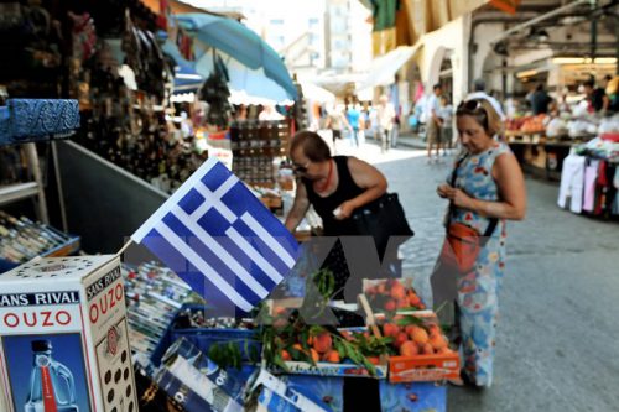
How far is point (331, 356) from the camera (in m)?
2.260
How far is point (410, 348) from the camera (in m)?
2.268
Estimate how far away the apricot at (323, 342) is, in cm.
229.3
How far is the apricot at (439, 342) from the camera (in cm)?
233.6
